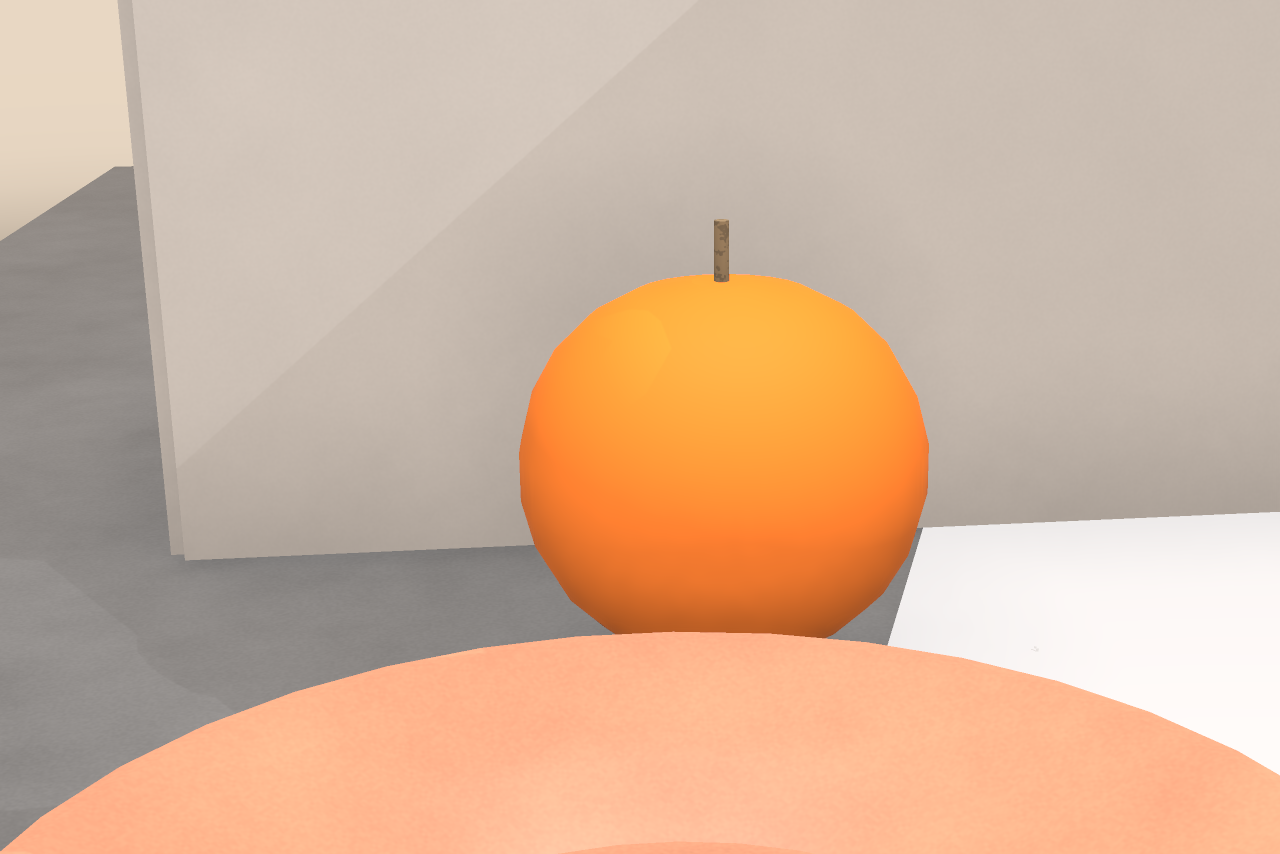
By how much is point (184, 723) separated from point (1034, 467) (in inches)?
6.95

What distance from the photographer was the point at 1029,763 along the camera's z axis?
0.251 m

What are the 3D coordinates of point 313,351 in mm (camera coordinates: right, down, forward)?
(-63, -15, 360)

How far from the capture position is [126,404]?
487 millimetres

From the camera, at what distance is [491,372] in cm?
36.4

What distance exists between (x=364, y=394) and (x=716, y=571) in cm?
10.4

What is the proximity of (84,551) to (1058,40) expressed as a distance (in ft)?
0.717

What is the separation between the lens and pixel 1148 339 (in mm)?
373

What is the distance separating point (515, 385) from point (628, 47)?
2.71 inches

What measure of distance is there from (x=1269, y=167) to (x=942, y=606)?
0.110 meters

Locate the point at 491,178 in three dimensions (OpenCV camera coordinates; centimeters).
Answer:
(-2.8, -4.7, 35.4)

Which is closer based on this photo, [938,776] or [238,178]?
[938,776]

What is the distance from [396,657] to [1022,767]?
4.78 inches

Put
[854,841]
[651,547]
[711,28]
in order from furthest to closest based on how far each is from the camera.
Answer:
[711,28] → [651,547] → [854,841]

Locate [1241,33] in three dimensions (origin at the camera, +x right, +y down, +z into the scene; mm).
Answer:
(115, -75, 357)

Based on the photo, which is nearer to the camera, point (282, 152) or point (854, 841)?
point (854, 841)

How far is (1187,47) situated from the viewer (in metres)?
0.357

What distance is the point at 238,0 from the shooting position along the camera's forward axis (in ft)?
1.117

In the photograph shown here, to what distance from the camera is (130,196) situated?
0.801 meters

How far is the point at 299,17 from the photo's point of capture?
0.342 m

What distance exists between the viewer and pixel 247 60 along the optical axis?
0.344 meters

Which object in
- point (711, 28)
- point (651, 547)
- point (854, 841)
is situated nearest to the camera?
point (854, 841)

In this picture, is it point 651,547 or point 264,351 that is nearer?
point 651,547
